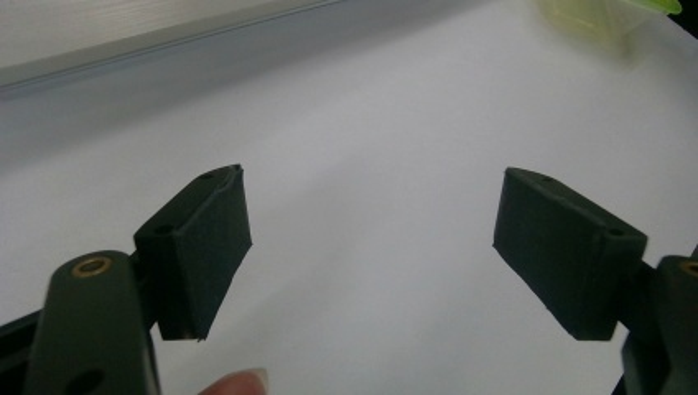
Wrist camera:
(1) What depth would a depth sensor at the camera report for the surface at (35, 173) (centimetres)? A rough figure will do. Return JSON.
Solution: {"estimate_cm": 16}
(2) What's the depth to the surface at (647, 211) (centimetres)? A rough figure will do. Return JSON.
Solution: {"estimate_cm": 26}
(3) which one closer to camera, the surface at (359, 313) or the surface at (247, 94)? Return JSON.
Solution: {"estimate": "surface at (359, 313)"}
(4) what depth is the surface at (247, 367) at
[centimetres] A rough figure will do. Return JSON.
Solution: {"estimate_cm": 15}
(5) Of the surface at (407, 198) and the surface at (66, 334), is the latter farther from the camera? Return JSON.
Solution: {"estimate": false}
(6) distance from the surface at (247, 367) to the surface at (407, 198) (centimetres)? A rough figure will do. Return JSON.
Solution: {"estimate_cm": 12}
